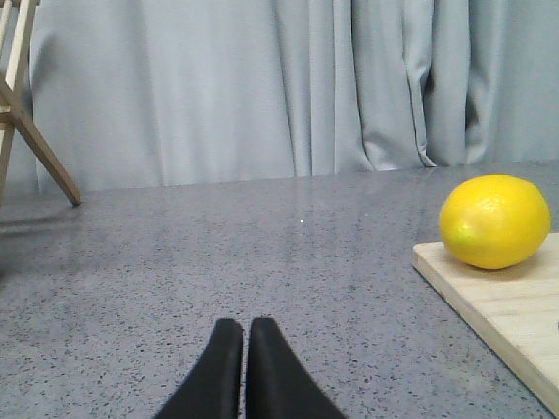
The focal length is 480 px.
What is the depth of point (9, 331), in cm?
34.3
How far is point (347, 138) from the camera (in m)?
0.686
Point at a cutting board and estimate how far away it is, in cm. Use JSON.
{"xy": [510, 305], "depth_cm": 29.7}
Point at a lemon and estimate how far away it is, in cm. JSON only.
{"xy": [494, 217], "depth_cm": 31.5}
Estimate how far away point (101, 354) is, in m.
0.308
